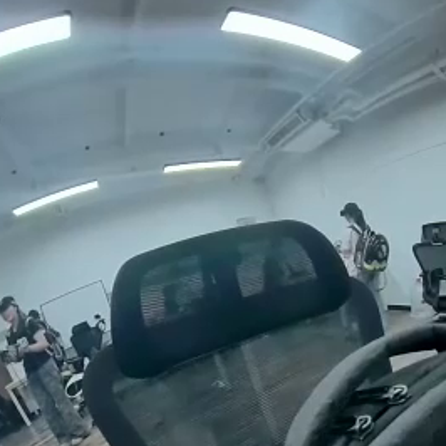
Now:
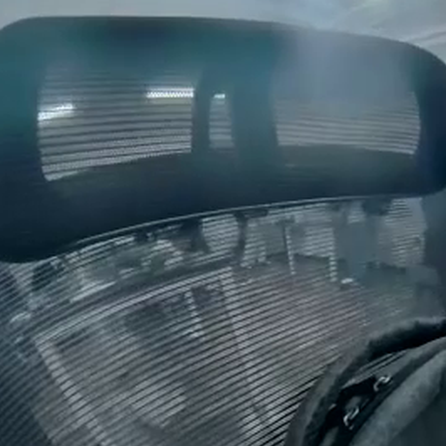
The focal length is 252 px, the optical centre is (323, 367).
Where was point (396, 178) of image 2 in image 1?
[302, 312]
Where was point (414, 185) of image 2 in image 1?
[315, 311]
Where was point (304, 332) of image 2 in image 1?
[262, 395]
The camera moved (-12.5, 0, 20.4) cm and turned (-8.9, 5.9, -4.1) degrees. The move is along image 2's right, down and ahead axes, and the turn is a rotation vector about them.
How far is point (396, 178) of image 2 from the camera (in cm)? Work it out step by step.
Same point in image 1: (302, 312)
Lens distortion: too large to triangulate
Depth ≈ 17.3 cm
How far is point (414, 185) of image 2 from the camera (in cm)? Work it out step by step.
Same point in image 1: (315, 311)
Lens distortion: too large to triangulate
Depth ≈ 18.3 cm
